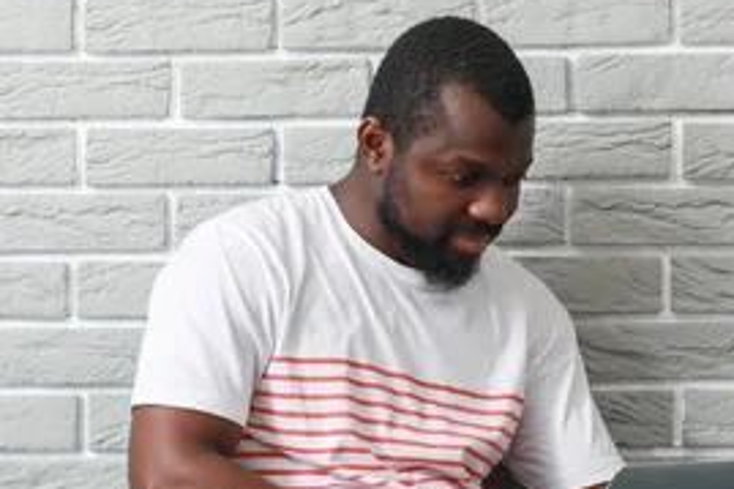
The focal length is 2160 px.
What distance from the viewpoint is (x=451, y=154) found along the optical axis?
2681 millimetres

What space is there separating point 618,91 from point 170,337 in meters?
0.77

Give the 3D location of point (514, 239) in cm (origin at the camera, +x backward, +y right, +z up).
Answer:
(-302, 21, 1)

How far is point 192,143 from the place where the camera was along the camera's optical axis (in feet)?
9.84

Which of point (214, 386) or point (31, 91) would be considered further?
point (31, 91)

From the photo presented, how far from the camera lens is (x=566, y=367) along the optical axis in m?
2.85

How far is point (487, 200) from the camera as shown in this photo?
269 cm

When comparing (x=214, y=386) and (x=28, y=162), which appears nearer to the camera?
(x=214, y=386)

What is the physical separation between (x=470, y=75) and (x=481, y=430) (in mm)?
454

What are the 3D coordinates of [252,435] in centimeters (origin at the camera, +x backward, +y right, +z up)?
(-264, -14, -23)

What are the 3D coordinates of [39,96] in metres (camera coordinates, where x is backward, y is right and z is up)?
(-3.01, -0.45, 0.20)

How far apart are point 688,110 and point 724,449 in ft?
1.55

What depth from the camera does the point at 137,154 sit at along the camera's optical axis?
3005mm

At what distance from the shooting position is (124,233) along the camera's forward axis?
301cm

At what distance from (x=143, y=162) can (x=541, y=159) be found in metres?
0.55

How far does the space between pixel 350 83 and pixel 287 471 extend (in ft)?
2.02

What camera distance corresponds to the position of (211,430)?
255 centimetres

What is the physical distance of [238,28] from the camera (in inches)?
118

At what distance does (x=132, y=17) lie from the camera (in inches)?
118

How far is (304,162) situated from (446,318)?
36 centimetres
